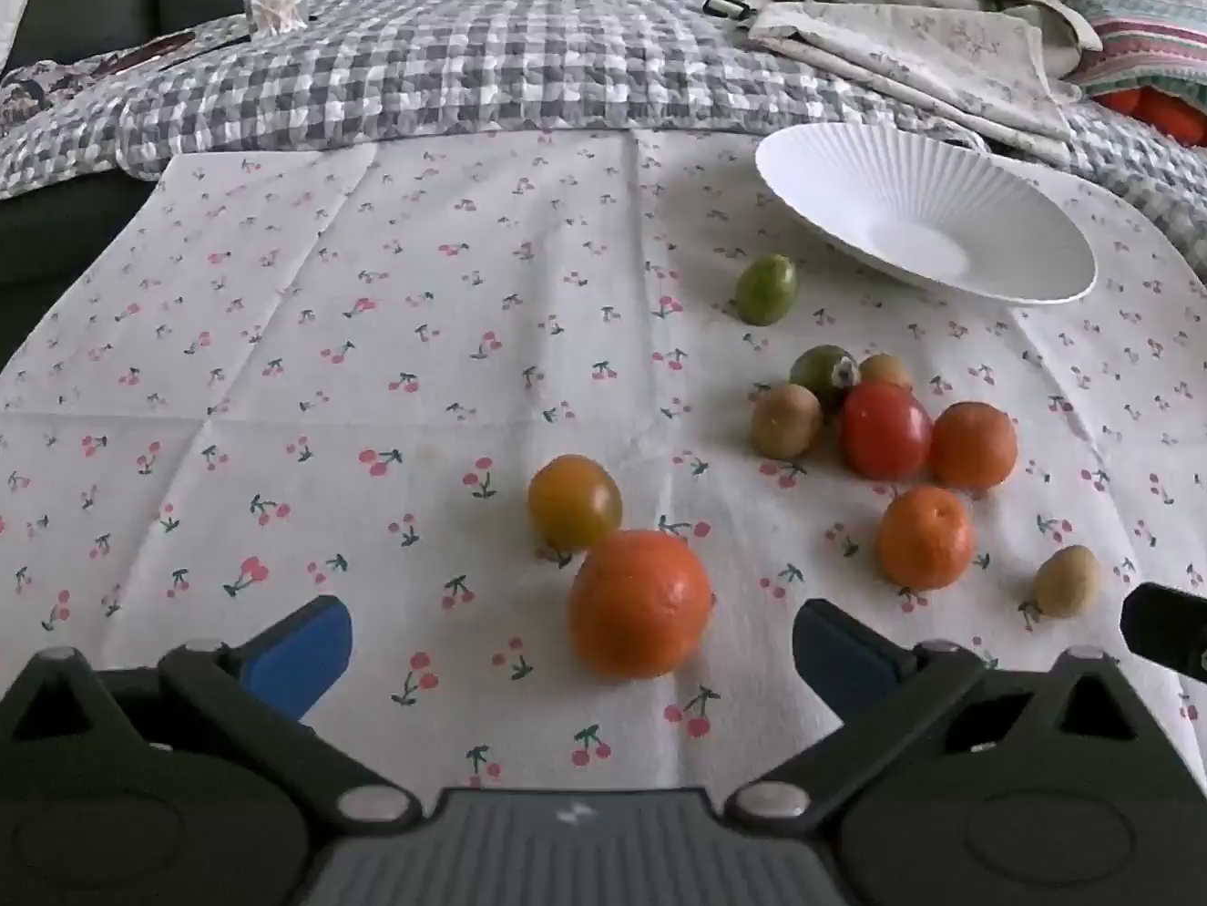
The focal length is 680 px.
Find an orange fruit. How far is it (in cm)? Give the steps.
Position in the image: (639, 611)
Edge pixels: (640, 530), (640, 678)
Span in pixels = 678 - 530 = 148 px
Actual span ~ 4.1 cm
Distance = focal length * actual span / span in pixels = 680 * 4.1 / 148 = 18.8 cm
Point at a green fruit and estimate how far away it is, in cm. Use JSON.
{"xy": [765, 293], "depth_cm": 30.0}
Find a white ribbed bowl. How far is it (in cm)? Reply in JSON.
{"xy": [927, 211], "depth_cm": 38.4}
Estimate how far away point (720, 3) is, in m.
0.623
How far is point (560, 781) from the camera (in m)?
0.172
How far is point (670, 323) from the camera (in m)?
0.313
